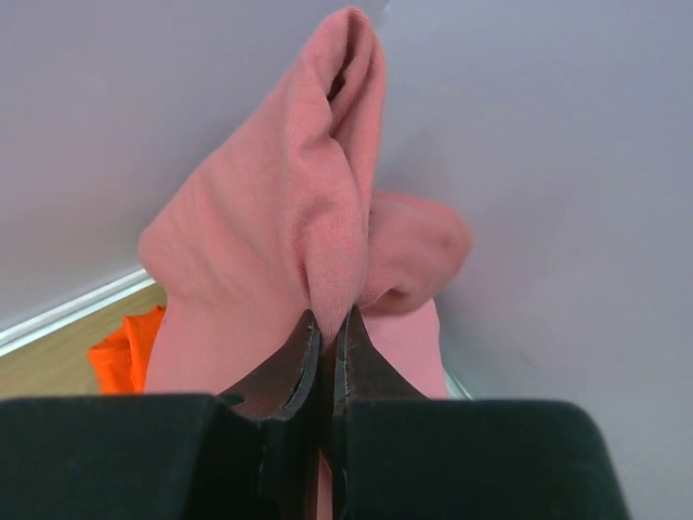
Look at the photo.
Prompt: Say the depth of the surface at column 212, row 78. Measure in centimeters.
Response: 27.1 cm

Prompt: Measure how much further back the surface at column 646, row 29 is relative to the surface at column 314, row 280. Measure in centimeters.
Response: 3.5 cm

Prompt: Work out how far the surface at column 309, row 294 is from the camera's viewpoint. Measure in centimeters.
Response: 13.9 cm

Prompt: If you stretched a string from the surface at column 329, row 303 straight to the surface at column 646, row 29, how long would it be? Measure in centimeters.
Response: 16.6 cm

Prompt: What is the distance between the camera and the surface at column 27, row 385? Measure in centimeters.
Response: 33.7 cm

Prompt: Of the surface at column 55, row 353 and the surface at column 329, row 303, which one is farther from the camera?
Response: the surface at column 55, row 353

